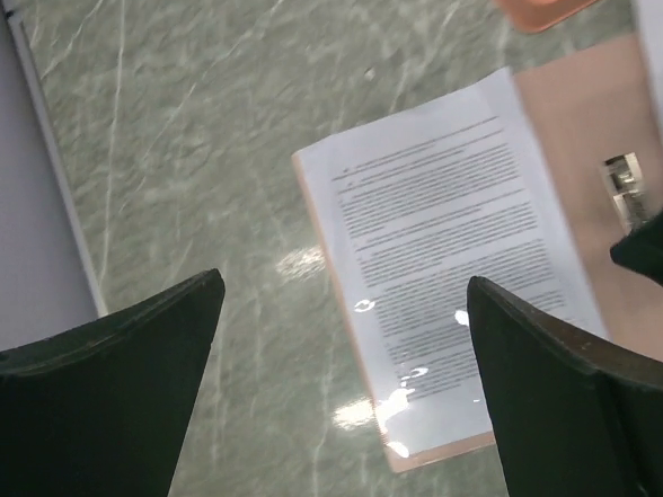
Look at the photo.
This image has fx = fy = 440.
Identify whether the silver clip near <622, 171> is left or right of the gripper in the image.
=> right
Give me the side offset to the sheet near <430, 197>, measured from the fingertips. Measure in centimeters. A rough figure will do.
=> right 7
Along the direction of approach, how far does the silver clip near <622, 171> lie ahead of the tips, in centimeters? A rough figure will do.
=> 21
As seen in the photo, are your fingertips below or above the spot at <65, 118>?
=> below
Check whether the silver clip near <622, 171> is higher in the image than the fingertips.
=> yes
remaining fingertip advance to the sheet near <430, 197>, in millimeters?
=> 202
